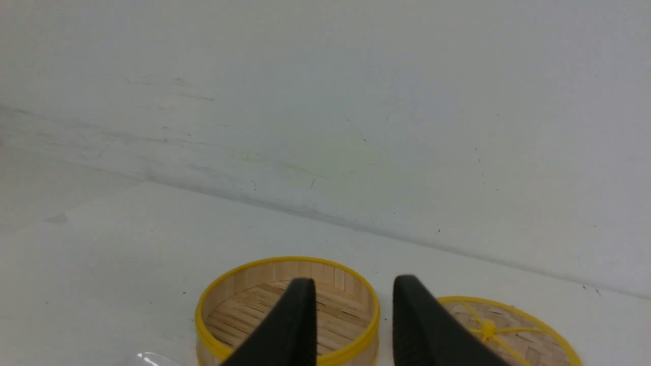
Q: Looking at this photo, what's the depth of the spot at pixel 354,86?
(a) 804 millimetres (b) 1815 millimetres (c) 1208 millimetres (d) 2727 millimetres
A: a
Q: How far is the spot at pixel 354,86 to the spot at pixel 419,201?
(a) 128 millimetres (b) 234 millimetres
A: b
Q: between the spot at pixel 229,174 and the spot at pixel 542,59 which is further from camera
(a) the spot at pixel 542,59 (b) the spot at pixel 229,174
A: b
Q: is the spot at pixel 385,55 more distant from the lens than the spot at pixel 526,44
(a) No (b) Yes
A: b
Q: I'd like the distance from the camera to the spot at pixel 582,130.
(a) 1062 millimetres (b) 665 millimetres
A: b
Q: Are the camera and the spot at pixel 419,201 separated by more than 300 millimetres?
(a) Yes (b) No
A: a
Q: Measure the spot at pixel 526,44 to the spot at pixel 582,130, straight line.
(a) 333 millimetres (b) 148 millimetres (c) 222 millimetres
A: b
